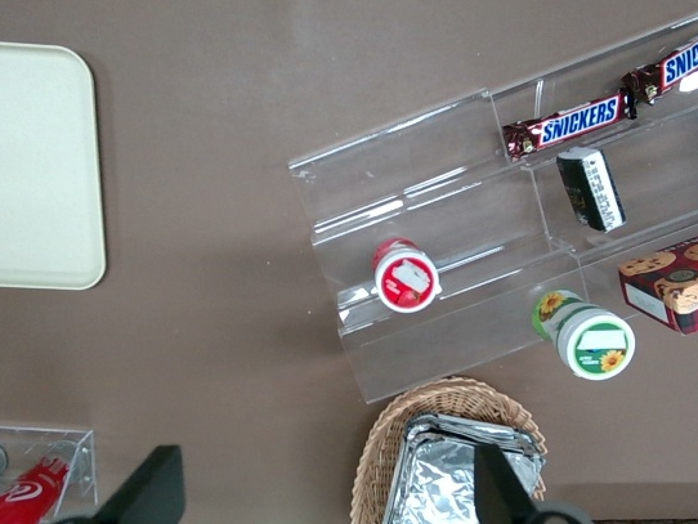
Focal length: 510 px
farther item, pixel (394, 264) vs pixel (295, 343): pixel (295, 343)
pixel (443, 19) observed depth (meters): 0.523
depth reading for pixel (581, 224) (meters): 0.555
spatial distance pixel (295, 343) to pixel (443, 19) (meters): 0.384
